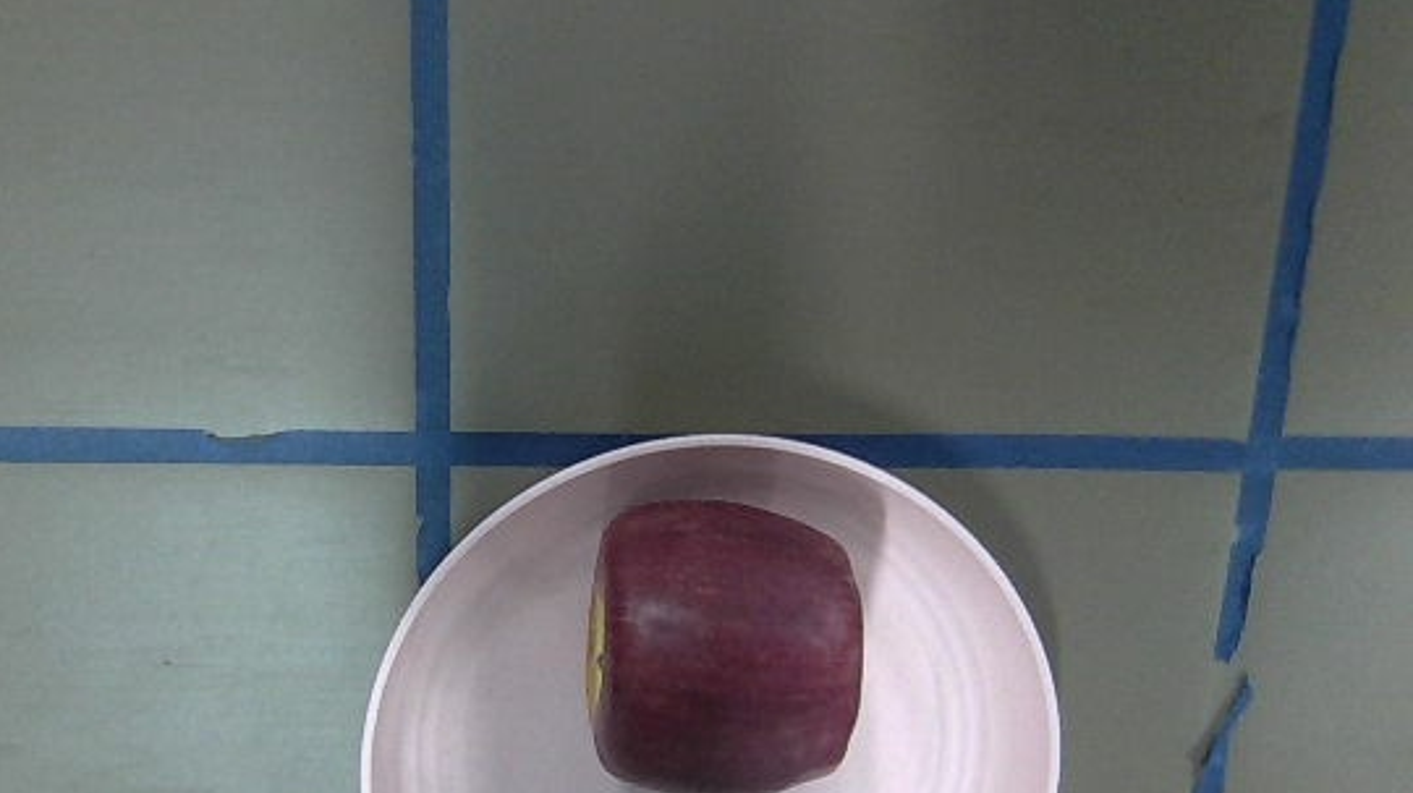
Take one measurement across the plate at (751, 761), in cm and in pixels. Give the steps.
Physical size ≈ 19.7 cm
Edges: (362, 761), (1058, 761)
Size in pixels = 1058 - 362 = 696 px
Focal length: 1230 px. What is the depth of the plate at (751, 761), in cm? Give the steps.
Distance from the camera = focal length * physical size / size in pixels = 1230 * 19.7 / 696 = 34.8 cm
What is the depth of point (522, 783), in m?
0.367
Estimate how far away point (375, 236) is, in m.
0.330
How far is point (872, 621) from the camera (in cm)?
35.7
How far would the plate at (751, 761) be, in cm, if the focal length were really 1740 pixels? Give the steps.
Distance from the camera = focal length * physical size / size in pixels = 1740 * 19.7 / 696 = 49.2 cm
